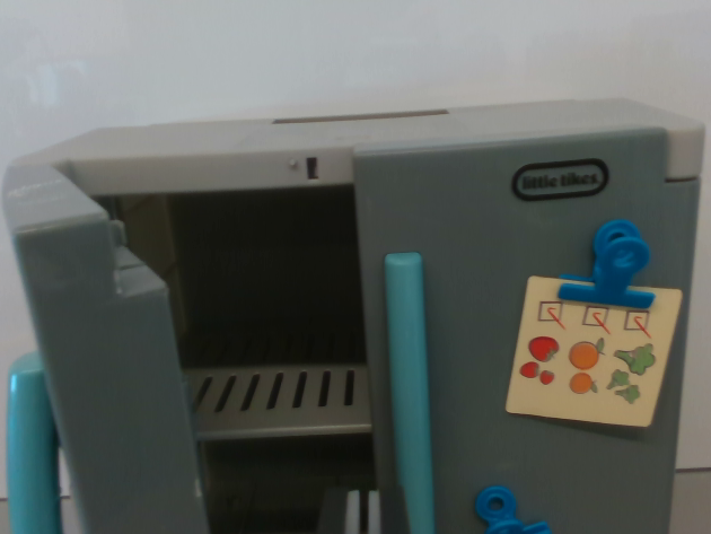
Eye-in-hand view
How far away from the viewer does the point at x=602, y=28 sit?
52.3 cm
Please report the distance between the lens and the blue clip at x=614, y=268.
31.6 cm
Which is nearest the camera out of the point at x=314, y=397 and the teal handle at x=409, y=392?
The teal handle at x=409, y=392
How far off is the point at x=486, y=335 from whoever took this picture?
33.6 cm
